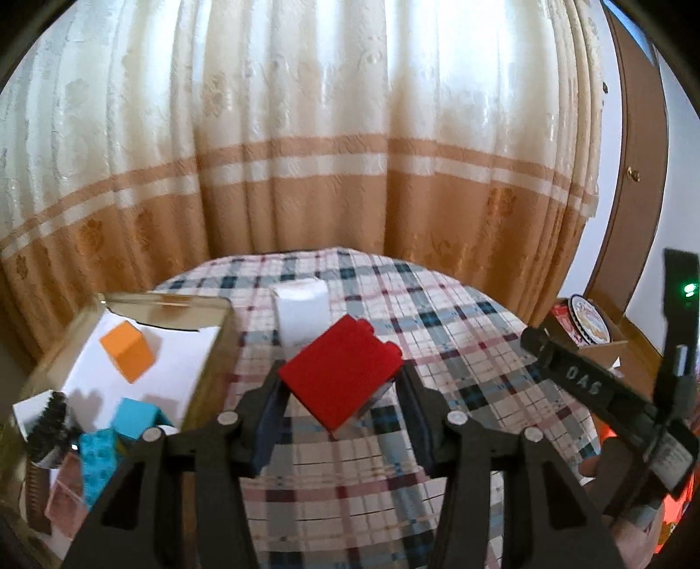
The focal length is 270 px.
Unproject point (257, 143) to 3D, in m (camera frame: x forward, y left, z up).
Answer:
(0.357, 0.134, 0.247)

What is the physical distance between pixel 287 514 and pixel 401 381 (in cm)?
12.5

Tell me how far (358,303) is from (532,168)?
20.56 inches

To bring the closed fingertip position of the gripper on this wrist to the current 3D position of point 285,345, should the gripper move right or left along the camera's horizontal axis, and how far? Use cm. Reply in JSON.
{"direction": "left", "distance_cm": 4.6}

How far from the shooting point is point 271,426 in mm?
82

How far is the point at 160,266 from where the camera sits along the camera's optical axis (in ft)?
1.507

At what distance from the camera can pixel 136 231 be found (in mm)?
373

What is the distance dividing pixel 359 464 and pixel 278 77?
47.8 centimetres

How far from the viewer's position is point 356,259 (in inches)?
15.56

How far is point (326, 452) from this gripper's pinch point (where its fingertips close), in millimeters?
86

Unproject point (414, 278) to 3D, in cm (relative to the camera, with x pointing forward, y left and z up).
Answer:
(35.3, -9.8, 2.8)

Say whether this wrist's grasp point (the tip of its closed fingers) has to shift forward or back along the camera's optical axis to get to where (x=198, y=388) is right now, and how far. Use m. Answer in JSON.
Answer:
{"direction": "forward", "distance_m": 0.020}

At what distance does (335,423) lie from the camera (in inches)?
3.36

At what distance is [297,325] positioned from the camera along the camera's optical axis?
208 mm

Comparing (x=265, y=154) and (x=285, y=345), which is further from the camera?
(x=265, y=154)

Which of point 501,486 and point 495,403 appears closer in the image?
point 501,486

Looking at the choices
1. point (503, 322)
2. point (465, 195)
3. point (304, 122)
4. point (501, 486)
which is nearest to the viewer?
point (501, 486)

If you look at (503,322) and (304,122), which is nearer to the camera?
(503,322)

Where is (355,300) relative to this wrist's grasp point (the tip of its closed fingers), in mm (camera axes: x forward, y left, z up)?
(189, -15, 33)

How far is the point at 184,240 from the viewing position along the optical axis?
456 mm

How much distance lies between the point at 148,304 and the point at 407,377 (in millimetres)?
281

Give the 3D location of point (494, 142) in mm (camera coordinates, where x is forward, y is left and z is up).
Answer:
(423, -318, 329)

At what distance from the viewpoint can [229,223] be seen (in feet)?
1.419

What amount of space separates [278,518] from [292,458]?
0.048 meters

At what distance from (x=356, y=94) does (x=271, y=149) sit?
0.522ft

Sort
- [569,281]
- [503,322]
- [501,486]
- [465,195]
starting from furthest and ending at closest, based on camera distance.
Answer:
[569,281]
[465,195]
[503,322]
[501,486]

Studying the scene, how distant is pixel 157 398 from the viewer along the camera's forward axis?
0.600 feet
